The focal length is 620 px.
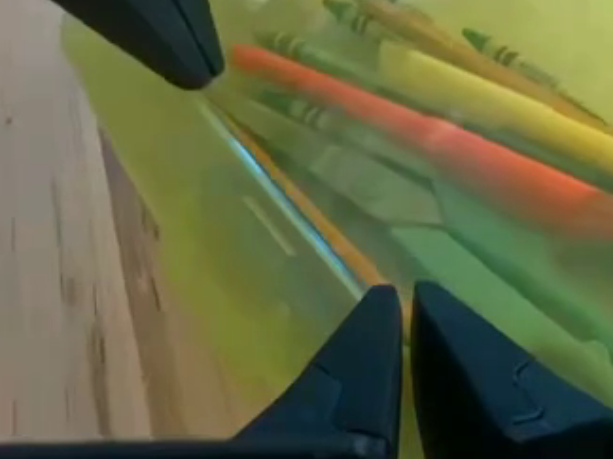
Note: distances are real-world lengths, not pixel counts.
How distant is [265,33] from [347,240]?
0.089 m

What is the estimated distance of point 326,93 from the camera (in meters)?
0.196

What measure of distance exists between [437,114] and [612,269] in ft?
0.224

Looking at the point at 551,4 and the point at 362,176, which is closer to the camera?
the point at 362,176

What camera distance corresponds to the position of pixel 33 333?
0.580 ft

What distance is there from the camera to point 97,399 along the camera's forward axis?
0.544ft

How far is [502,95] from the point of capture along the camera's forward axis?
19.1cm

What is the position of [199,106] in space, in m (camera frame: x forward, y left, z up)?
(0.195, 0.033, 0.039)

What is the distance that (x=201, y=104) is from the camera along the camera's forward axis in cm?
19.6

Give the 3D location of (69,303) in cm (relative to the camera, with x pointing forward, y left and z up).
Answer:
(18.1, 6.7, -2.1)

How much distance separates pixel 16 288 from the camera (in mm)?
185

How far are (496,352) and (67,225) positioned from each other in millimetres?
154

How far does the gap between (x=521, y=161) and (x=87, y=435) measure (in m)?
0.139

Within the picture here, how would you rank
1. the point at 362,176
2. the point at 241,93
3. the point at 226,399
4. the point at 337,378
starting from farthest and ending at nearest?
the point at 241,93
the point at 362,176
the point at 226,399
the point at 337,378

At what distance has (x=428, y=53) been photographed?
20.6 cm

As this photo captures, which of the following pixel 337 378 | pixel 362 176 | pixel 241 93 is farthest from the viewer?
pixel 241 93

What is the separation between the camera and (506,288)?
0.524 feet

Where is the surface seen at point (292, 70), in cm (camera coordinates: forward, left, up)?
(20.1, 0.4, 5.2)

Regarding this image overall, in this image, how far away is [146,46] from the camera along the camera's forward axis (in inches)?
5.70

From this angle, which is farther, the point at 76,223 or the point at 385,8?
the point at 385,8

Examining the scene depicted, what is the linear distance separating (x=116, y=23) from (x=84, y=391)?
0.094m

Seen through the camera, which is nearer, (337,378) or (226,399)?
(337,378)

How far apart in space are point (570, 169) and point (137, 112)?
0.450 feet
